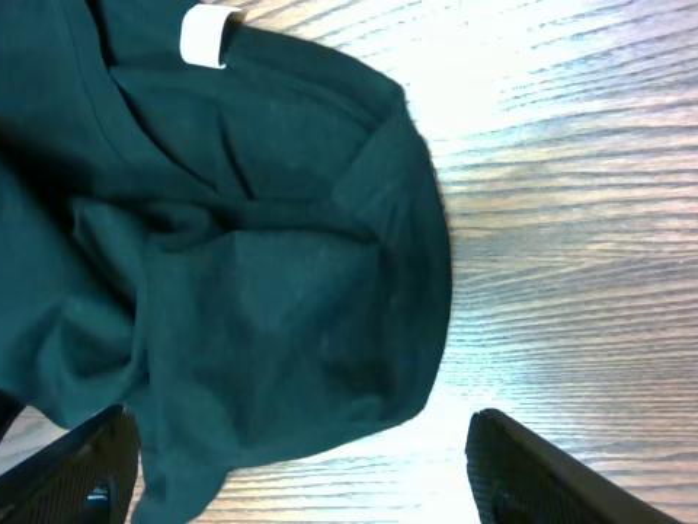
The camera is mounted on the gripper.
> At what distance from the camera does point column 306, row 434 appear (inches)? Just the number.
9.3
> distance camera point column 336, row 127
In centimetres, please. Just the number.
23.2
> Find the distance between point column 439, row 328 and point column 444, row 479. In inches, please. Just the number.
3.7
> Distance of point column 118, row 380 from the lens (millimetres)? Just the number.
214
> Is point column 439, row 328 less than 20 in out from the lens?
Yes
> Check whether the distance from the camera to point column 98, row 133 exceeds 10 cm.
Yes
